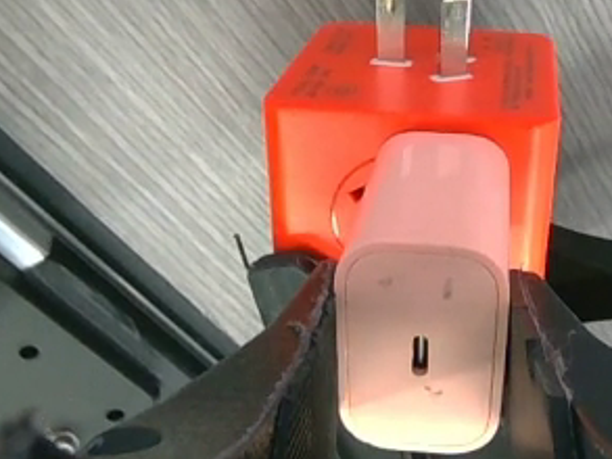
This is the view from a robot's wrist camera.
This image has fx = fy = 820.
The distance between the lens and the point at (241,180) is 27.1 cm.
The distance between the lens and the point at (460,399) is 13.6 cm.
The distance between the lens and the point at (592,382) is 9.0 cm.
